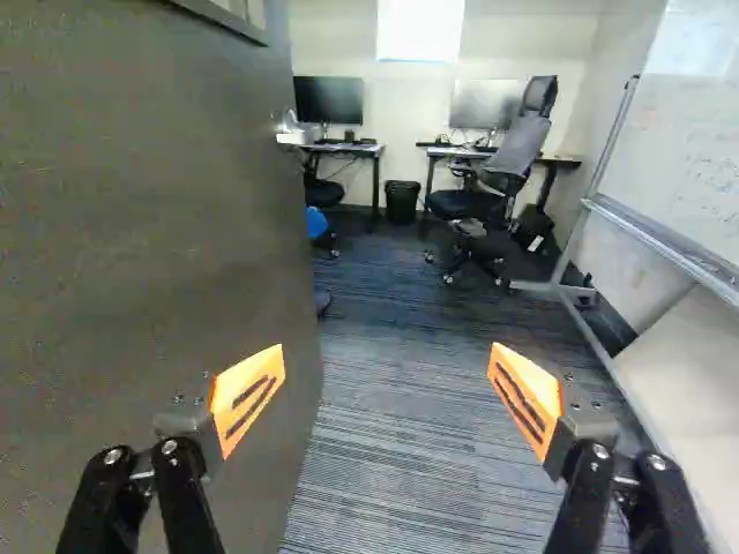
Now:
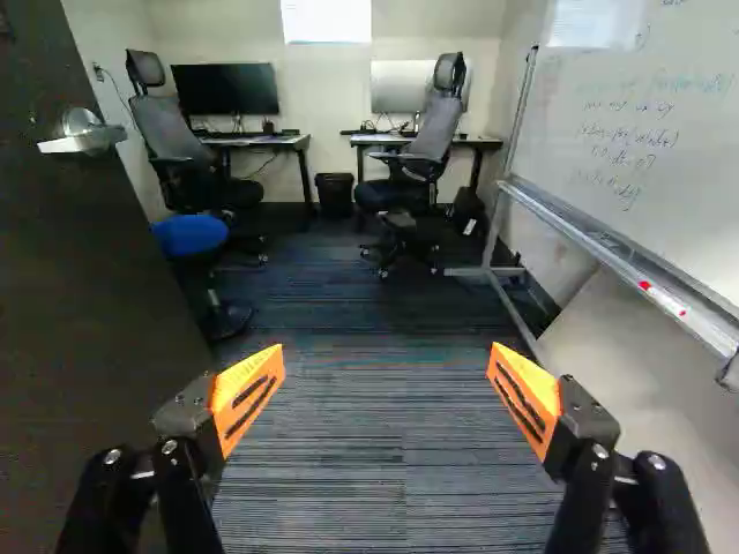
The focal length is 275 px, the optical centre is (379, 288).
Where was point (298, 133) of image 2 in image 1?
[376, 142]
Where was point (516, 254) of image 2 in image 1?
[587, 275]
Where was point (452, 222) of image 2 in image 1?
[515, 237]
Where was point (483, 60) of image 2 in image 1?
[566, 83]
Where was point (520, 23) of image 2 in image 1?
[610, 49]
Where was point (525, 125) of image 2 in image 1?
[619, 148]
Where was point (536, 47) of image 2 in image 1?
[637, 76]
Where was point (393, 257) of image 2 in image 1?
[458, 265]
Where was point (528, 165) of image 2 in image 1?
[618, 186]
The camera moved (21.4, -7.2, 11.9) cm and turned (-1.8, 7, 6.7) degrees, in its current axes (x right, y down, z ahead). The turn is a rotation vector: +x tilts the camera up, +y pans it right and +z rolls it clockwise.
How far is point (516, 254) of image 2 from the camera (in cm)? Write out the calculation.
Match in image 1: (587, 275)
Lens distortion: small
Corrected for the turn = (587, 275) rotated by (1.8, -7, -6.7) degrees = (536, 247)
Disparity in x = 536 - 516 = 20 px
Pixels from centre = 536 - 379 = 157 px
Depth = (focal length * move right - pixels from centre * move ahead) / disparity = (275 * 21.4 - 157 * 11.9) / 20 = (5885 - 1868.3) / 20 = 4016.7 / 20 = 200.8 cm
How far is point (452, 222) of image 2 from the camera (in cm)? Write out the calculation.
Match in image 1: (515, 237)
Lens distortion: small
Corrected for the turn = (515, 237) rotated by (1.8, -7, -6.7) degrees = (469, 218)
Disparity in x = 469 - 452 = 17 px
Pixels from centre = 469 - 379 = 90 px
Depth = (focal length * move right - pixels from centre * move ahead) / disparity = (275 * 21.4 - 90 * 11.9) / 17 = (5885 - 1071) / 17 = 4814 / 17 = 283.2 cm
